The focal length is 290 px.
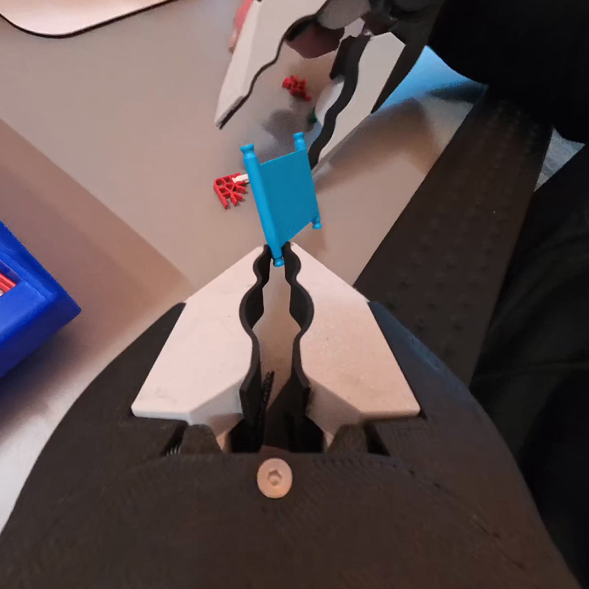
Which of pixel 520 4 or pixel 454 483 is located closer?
pixel 454 483

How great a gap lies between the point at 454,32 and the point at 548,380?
324mm

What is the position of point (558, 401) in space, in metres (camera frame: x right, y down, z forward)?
(0.163, 0.065, 0.196)

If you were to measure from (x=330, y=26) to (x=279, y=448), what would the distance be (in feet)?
0.870

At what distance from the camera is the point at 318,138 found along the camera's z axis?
0.200 metres

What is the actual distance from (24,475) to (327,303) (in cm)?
15.9

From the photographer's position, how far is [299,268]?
114 millimetres

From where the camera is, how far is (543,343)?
214mm

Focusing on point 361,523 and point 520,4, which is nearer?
point 361,523

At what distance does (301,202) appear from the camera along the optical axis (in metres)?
0.155

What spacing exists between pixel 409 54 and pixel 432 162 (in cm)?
14.5

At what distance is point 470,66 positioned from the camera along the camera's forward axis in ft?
1.029

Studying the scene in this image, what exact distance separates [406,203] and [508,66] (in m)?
0.196

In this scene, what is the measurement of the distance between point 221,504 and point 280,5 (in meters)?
0.209

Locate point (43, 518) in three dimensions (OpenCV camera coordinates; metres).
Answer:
(-0.042, 0.037, 0.048)

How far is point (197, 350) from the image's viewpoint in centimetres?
7.7

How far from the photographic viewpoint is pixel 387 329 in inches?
3.41

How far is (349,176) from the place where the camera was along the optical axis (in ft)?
0.852

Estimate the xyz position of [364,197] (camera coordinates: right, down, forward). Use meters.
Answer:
(0.061, -0.087, 0.257)

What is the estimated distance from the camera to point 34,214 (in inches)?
6.45
